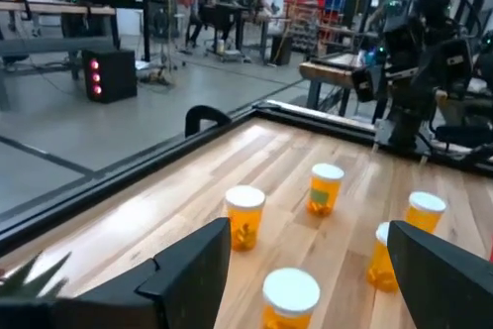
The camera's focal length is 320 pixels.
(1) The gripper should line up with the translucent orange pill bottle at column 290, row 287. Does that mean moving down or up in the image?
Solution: Down.
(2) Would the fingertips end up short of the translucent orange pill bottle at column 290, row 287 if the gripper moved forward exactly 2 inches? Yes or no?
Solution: Yes.
